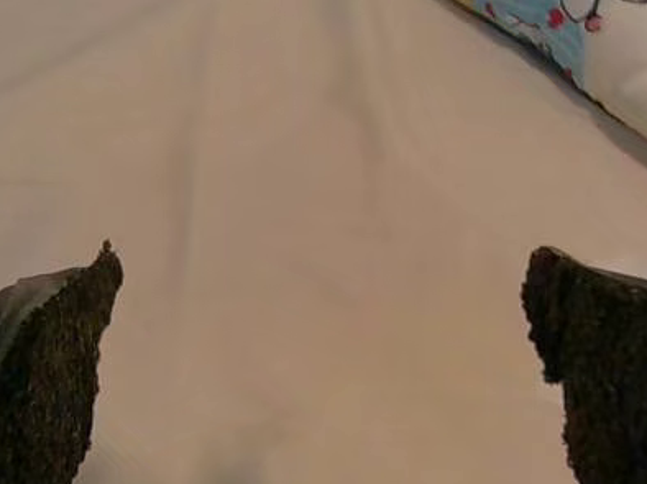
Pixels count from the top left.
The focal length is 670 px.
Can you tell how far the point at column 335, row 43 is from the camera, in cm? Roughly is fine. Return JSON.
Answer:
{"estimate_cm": 52}
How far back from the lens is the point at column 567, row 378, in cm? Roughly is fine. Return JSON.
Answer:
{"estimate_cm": 10}
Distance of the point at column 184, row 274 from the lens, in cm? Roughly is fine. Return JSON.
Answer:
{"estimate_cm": 40}
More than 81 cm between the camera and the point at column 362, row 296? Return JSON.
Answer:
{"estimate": false}
